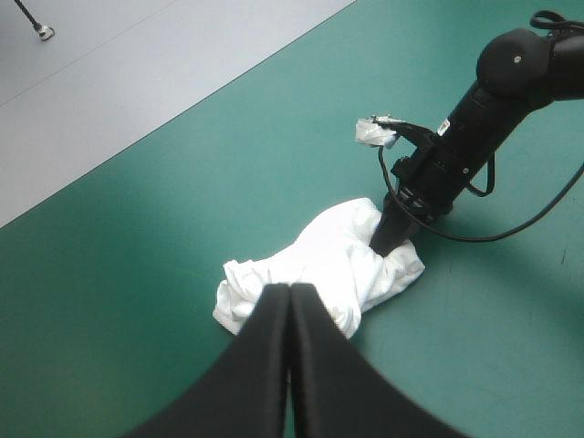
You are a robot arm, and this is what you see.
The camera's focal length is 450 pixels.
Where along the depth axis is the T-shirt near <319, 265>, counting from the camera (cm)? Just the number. 47.1
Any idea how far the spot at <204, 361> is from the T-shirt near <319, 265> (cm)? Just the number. 16.8
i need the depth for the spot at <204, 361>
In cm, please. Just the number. 49.8
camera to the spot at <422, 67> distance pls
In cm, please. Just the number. 65.8
